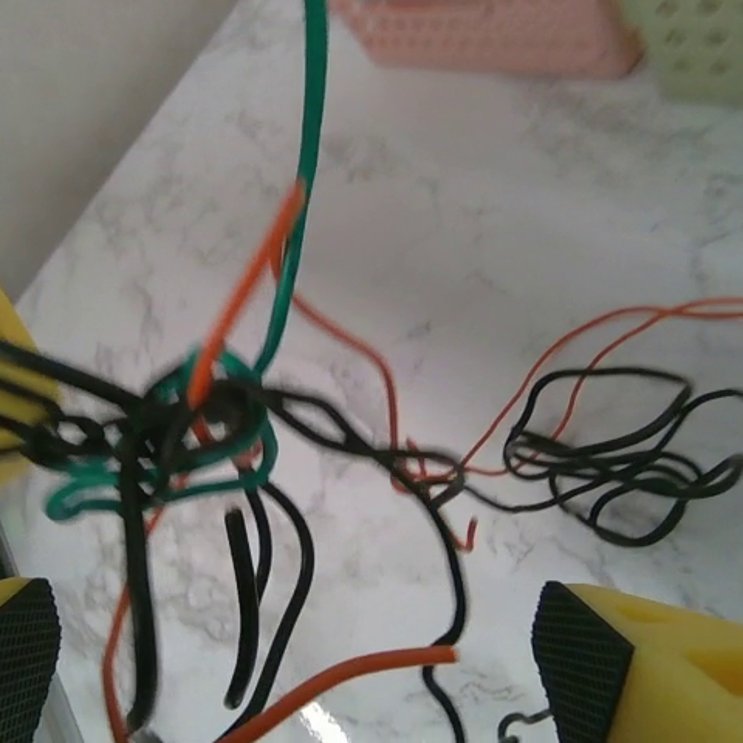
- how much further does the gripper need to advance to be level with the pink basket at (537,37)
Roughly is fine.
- 28 cm
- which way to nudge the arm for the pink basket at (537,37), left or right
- Right
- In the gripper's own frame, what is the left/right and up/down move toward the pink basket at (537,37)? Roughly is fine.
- 12 cm to the right, then 9 cm up
